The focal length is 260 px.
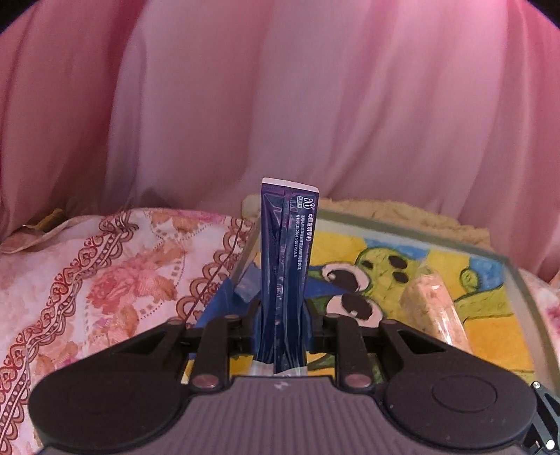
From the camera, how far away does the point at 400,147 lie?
0.35m

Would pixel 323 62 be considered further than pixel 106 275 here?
Yes

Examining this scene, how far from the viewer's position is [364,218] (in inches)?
11.67

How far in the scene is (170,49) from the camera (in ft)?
0.69

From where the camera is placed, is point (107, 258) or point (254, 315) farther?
point (107, 258)

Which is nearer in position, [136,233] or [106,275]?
[106,275]

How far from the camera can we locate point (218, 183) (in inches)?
15.13

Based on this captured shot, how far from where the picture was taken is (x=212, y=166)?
36.0 centimetres

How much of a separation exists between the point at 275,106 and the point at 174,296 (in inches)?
11.52

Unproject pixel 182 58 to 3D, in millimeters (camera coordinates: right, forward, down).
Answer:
(-116, 228, -211)

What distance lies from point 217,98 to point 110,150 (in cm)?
18.5

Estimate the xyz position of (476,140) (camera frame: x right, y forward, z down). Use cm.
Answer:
(30.8, 30.1, -16.0)

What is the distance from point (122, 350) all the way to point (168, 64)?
0.979 feet

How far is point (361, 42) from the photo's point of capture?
0.27m

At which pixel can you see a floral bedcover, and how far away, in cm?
(104,280), 22.0 cm

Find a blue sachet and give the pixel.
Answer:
[285, 265]

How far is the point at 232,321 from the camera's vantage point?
0.319 feet

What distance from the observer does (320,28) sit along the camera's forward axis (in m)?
0.27

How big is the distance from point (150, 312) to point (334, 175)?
32.9 centimetres
